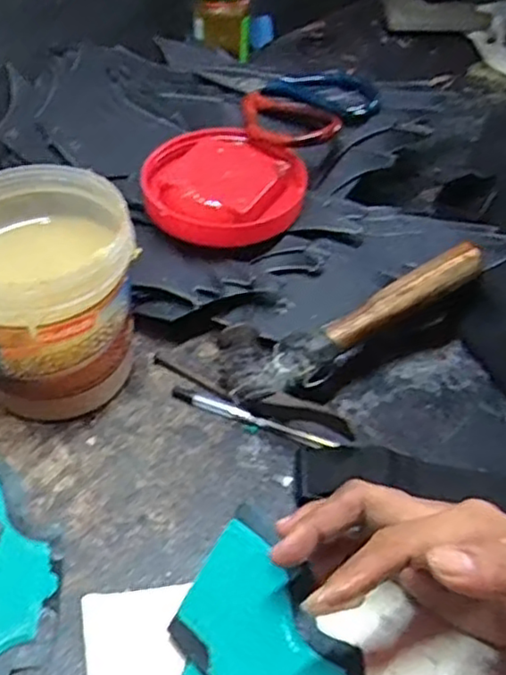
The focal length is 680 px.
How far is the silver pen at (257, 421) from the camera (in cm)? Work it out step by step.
Edge pixels: (172, 390), (337, 448)
True size across the view ≈ 11.7 cm
Size in pixels = √((337 − 172)² + (448 − 390)²) = 175 px
Depth = focal length × true size / size in pixels = 680 × 11.7 / 175 = 45.5 cm
